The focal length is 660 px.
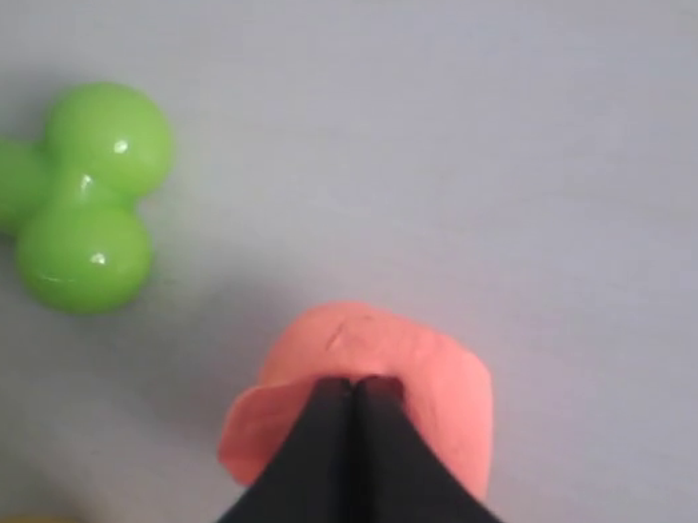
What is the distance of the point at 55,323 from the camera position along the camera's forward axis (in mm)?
185

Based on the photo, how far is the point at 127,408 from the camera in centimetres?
17.7

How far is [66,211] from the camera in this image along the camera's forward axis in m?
0.158

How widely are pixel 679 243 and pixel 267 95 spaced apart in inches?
4.24

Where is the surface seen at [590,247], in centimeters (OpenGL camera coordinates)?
(5.6, 0.3, -15.2)

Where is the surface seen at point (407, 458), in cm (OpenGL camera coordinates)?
(0.8, -2.6, -8.8)

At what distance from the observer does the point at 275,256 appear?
17.1 cm

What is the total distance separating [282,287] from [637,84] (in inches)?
3.87

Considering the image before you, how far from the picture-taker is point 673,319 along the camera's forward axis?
147mm

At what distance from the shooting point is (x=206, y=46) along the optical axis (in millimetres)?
183

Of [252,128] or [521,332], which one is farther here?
[252,128]

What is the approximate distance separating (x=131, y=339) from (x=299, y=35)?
0.094m

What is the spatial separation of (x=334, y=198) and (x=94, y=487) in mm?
99

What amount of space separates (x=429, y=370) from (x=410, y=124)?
72mm

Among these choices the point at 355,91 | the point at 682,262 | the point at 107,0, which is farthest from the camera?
the point at 107,0

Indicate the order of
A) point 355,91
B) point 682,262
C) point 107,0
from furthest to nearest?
point 107,0
point 355,91
point 682,262

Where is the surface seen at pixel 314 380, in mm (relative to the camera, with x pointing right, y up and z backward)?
(-6, -21, -116)

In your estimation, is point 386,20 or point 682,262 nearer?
point 682,262

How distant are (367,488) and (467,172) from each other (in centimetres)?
9.4

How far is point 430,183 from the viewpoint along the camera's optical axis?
0.534 feet

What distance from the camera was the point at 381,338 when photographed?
12.0cm

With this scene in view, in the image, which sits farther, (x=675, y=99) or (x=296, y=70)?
(x=296, y=70)

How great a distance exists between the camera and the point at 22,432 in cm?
18.4
